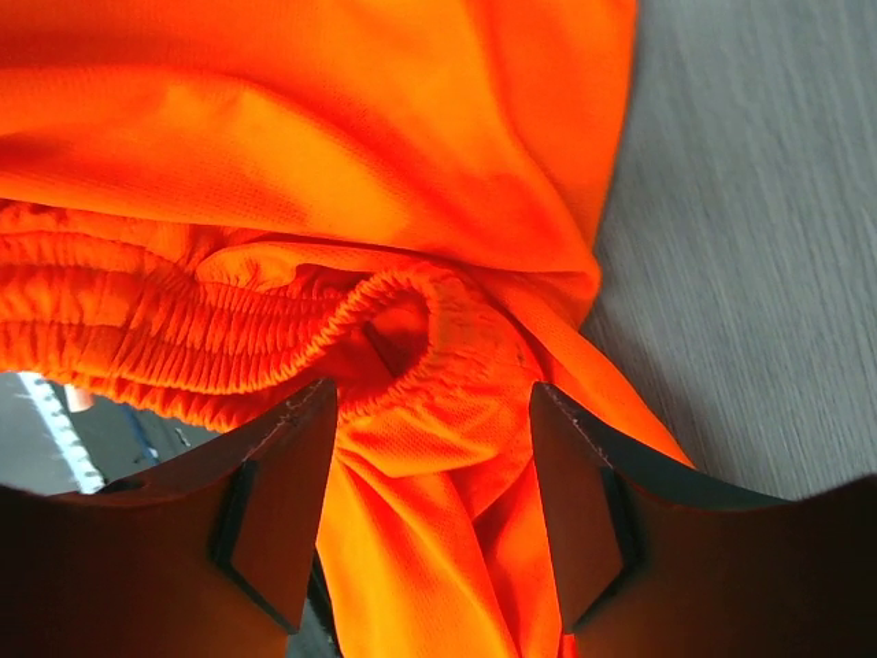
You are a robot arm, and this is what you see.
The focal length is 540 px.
Operator check: the shorts near x=343, y=137 left or right of TCP? In the photo, the shorts near x=343, y=137 is found to the left of the gripper.
Distance from the jaw tips to the shorts near x=343, y=137 along the approach axis? Projected onto the approach axis, the distance from the fingertips to the shorts near x=343, y=137 comes to 79 mm.
